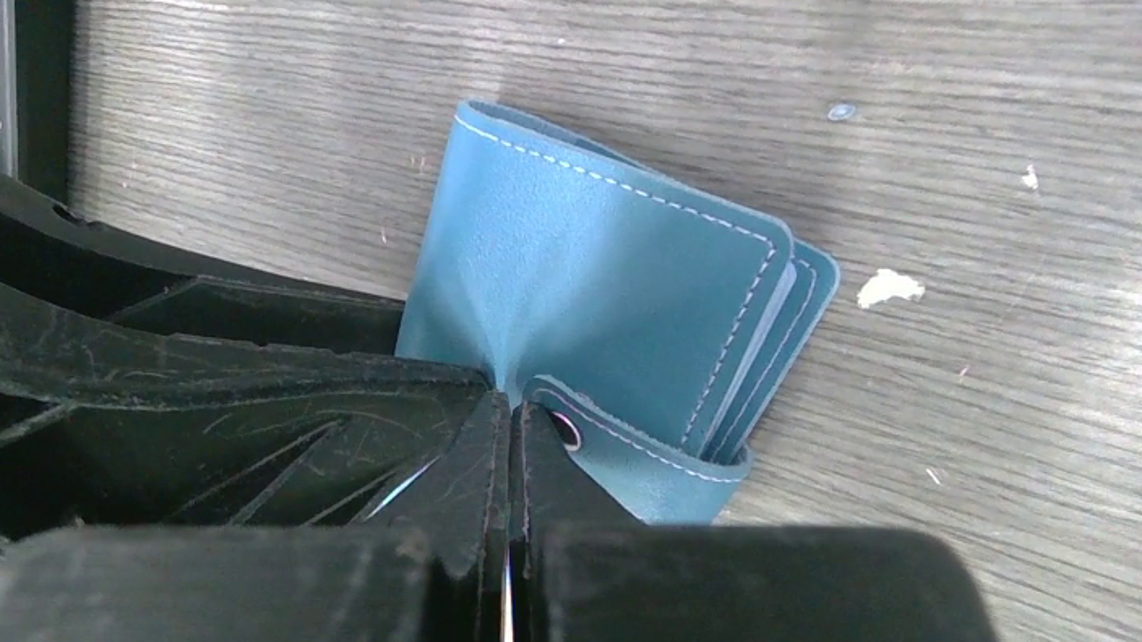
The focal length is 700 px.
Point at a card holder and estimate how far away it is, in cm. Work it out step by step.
Pixel: (625, 294)
Opposite edges: (427, 231), (767, 396)
Apparent span = sqrt((767 - 427)^2 + (396 - 231)^2) = 378 px
Physical span: about 7.7 cm
Depth = focal length * physical span / apparent span = 700 * 7.7 / 378 = 14.3 cm
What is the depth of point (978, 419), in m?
0.126
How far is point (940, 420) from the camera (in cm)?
12.9
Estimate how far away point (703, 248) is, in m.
0.122
